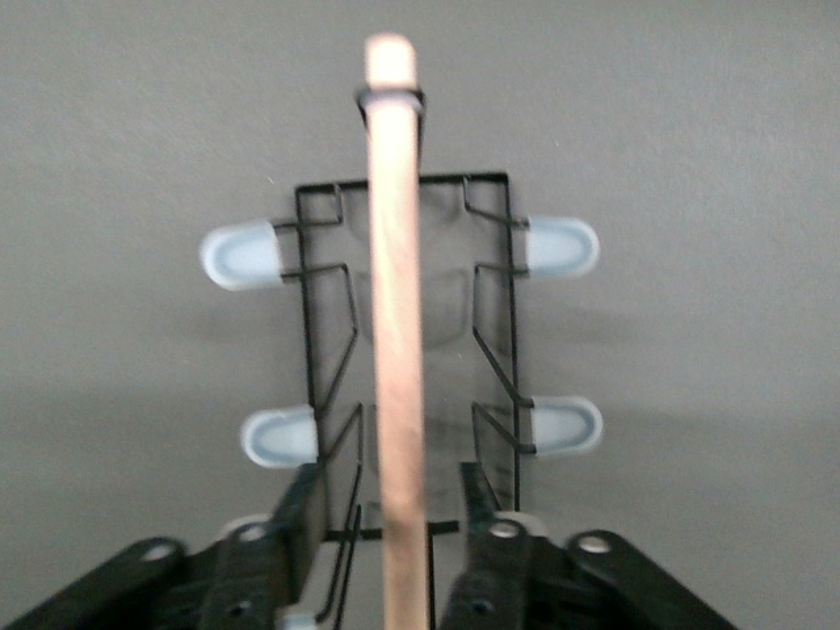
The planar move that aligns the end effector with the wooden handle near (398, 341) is 0.3 cm to the right and 5.7 cm up.
